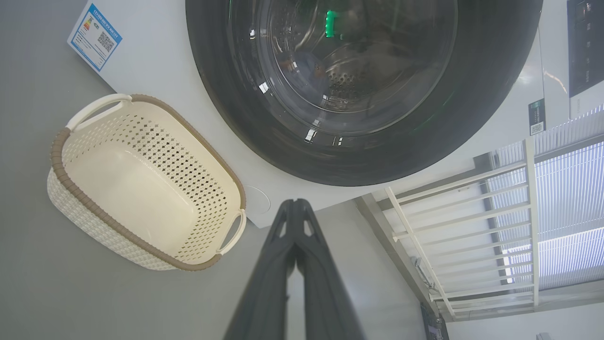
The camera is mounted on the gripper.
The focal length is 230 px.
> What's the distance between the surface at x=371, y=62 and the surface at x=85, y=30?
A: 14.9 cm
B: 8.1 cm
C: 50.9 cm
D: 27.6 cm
C
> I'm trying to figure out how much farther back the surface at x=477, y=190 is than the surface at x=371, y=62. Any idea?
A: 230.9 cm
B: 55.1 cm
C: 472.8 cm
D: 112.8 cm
D
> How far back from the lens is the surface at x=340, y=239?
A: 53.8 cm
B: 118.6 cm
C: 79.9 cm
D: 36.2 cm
B
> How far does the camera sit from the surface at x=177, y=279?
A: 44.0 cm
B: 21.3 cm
A
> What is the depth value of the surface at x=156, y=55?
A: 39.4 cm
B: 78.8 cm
A
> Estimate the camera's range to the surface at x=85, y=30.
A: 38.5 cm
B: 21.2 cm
A
